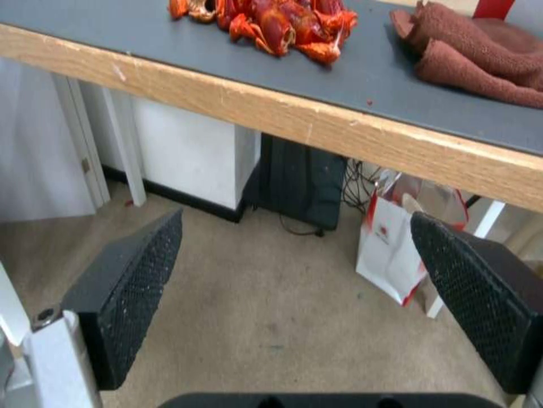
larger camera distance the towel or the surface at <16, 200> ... surface at <16, 200>
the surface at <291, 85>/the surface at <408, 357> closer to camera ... surface at <291, 85>
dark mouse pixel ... No dark mouse visible
